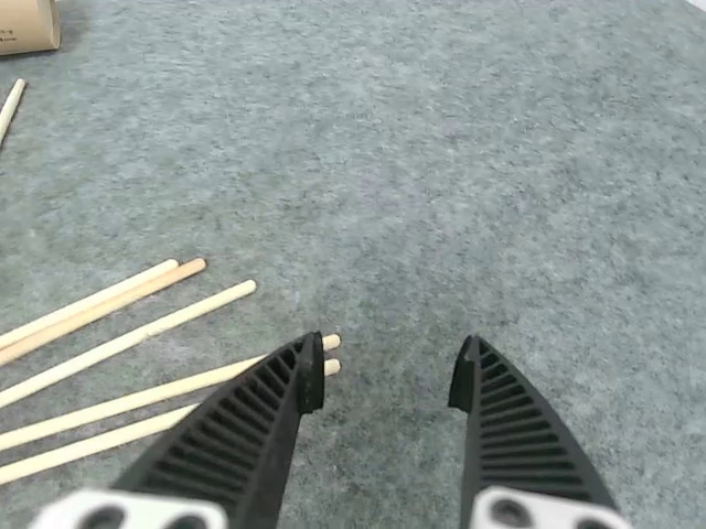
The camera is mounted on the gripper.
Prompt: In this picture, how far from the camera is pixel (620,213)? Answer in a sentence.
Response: Pixel (620,213) appears at a camera distance of 22.7 centimeters.

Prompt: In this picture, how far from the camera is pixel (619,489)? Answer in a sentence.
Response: Pixel (619,489) appears at a camera distance of 16.5 centimeters.

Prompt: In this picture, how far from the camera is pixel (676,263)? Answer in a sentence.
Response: Pixel (676,263) appears at a camera distance of 21.2 centimeters.

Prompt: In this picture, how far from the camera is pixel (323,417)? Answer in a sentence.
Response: Pixel (323,417) appears at a camera distance of 17.9 centimeters.

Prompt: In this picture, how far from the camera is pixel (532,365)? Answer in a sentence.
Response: Pixel (532,365) appears at a camera distance of 18.9 centimeters.

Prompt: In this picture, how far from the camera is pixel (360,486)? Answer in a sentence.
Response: Pixel (360,486) appears at a camera distance of 16.7 centimeters.

